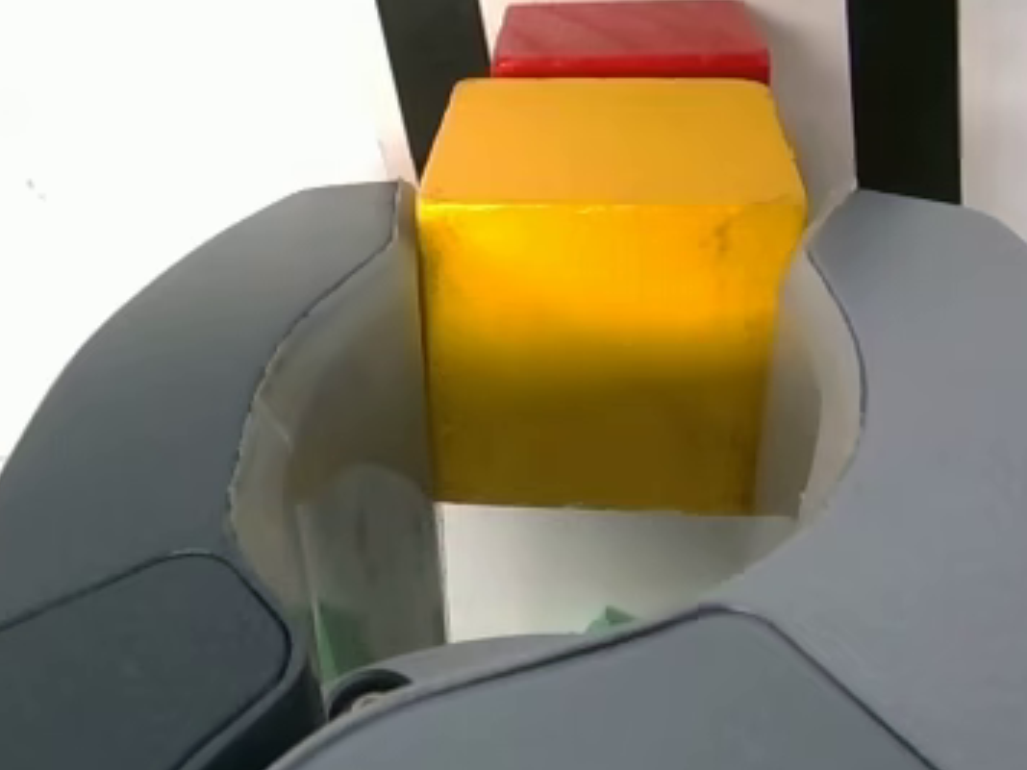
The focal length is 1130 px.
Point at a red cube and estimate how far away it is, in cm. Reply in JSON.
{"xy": [624, 36], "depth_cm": 16.9}
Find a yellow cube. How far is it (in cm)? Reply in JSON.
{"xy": [610, 223], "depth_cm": 11.0}
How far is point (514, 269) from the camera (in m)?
0.114
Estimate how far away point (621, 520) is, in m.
0.244
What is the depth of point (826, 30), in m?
0.194
